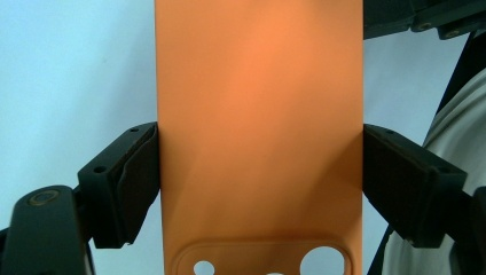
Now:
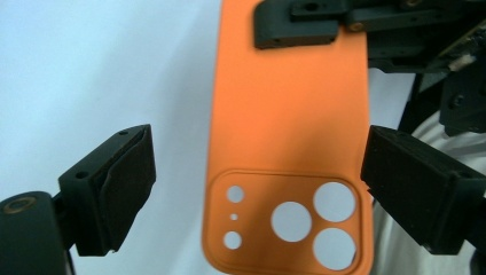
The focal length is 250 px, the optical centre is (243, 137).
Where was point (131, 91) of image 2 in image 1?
[141, 49]
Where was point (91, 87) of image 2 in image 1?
[97, 47]
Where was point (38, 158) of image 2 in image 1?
[53, 127]
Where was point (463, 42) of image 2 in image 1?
moved
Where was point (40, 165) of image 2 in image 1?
[56, 134]
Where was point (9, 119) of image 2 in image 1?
[18, 86]
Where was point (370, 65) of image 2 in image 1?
moved
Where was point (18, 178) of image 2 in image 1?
[37, 147]
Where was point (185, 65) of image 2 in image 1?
hidden
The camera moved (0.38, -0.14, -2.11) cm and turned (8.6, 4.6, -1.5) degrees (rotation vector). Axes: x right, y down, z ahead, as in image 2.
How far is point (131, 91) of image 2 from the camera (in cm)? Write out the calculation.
Same point in image 1: (141, 49)
Lens distortion: small
With the camera's turn undone = (141, 49) rotated by (-8.6, -4.6, 1.5) degrees = (123, 84)
Shift in x = 123 - 131 = -8 px, too small to triangulate
Depth by eye ≈ 20.9 cm
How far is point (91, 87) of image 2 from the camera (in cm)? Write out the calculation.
Same point in image 1: (97, 47)
Lens distortion: small
With the camera's turn undone = (97, 47) rotated by (-8.6, -4.6, 1.5) degrees = (78, 80)
Shift in x = 78 - 91 = -13 px
Pixels from centre = 78 - 243 = -165 px
Depth = (focal length · move right - pixels from centre · move ahead) / shift = (250 · 0.38 - (-165) · (-2.11)) / (-13) = (95 - 348.15) / (-13) = -253.15 / (-13) = 19.5 cm
